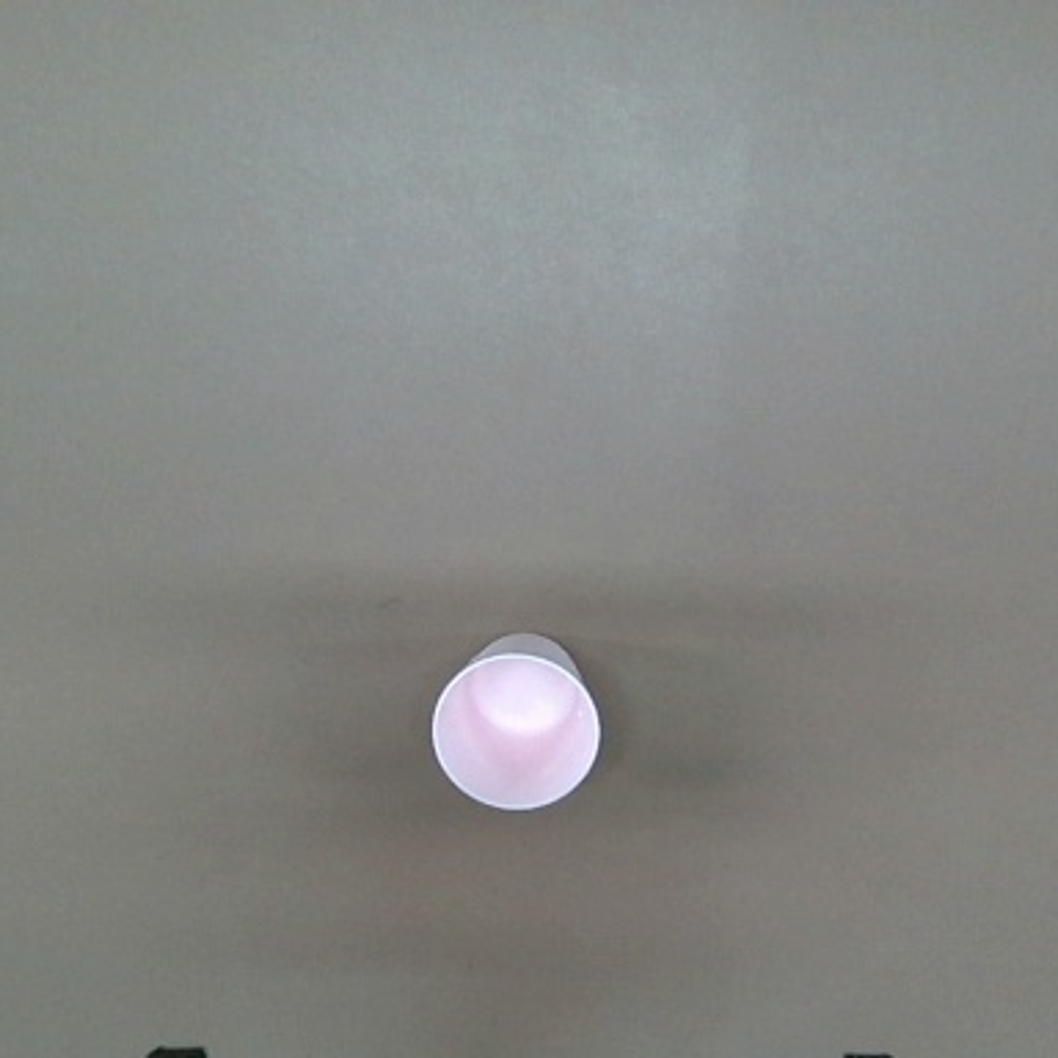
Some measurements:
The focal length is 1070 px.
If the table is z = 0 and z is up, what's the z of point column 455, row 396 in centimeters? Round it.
0 cm

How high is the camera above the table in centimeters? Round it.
55 cm

